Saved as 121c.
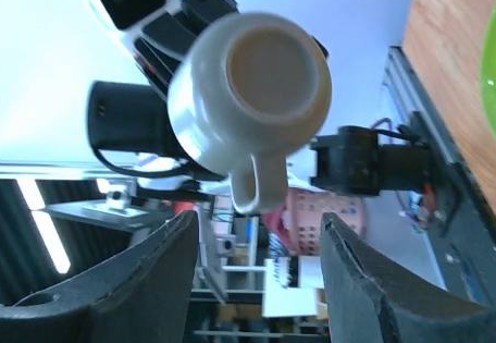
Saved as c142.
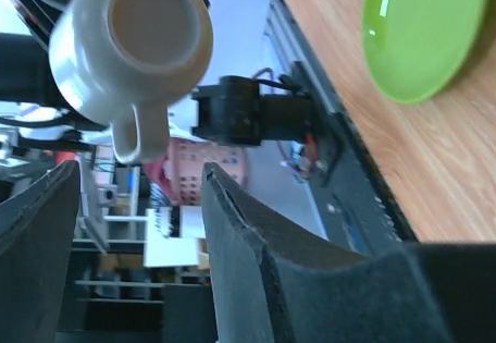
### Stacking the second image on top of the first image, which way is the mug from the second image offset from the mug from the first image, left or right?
left

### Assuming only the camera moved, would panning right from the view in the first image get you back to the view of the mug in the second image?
yes

